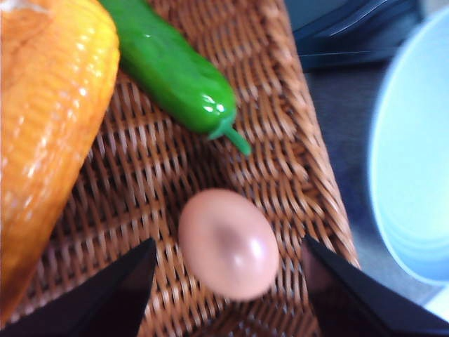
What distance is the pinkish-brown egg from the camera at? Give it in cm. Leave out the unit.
14.4
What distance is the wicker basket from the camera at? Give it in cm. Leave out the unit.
16.0
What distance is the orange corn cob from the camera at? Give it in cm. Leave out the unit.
10.5
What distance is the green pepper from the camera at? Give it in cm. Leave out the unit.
14.6
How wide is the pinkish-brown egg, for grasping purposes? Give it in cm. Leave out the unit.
5.6
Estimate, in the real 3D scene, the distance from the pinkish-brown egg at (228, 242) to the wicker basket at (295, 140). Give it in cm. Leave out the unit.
6.0
